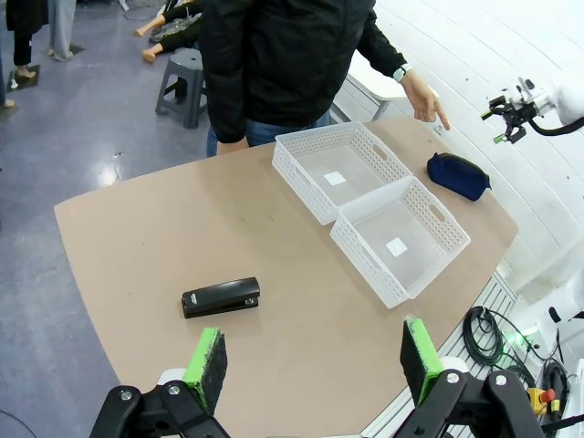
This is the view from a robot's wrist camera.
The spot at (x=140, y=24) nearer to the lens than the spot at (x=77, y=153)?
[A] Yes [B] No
B

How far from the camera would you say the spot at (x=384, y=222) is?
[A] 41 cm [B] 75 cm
B

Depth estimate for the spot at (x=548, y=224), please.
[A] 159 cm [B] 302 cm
A

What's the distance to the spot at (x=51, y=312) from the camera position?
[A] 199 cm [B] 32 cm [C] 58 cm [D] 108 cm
D

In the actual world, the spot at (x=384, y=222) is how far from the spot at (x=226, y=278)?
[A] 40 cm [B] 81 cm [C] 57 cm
A

